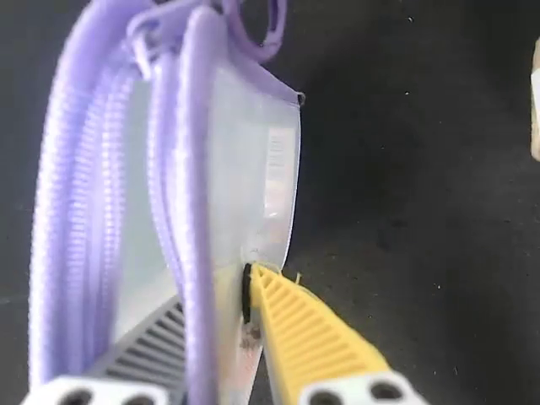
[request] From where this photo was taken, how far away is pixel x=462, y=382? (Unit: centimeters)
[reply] Estimated at 24.9 centimeters.
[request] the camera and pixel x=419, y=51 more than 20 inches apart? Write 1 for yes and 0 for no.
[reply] 0
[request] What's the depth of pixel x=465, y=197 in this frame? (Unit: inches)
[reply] Its depth is about 9.2 inches.
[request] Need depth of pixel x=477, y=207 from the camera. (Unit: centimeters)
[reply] Its depth is about 23.2 centimeters.
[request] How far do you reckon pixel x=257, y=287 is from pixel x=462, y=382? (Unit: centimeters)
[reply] I'd say 20.3 centimeters.
